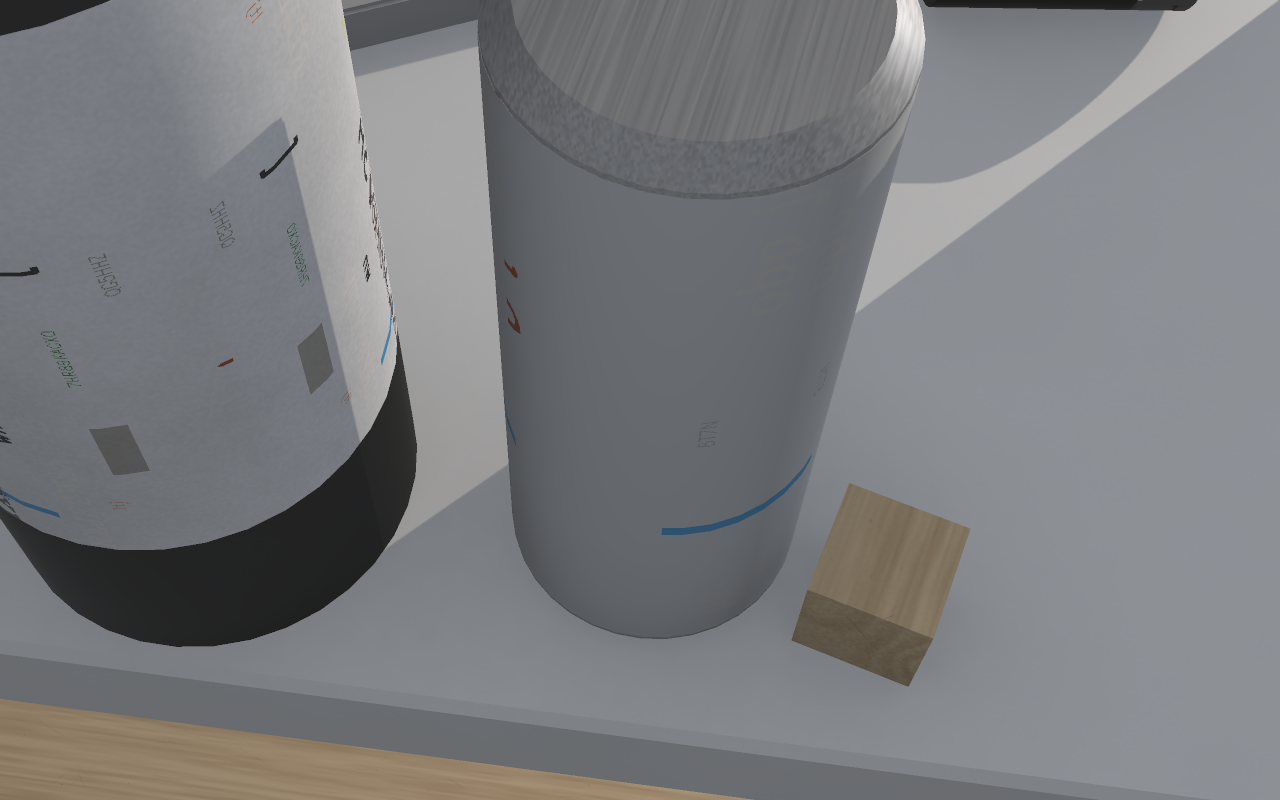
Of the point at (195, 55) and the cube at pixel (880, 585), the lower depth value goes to the point at (195, 55).
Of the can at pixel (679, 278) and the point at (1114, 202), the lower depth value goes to the can at pixel (679, 278).
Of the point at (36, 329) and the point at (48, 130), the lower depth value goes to the point at (48, 130).
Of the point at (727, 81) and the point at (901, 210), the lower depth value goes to the point at (727, 81).
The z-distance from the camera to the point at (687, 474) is 0.223 m.
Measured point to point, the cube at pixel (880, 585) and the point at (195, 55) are 0.149 m apart.
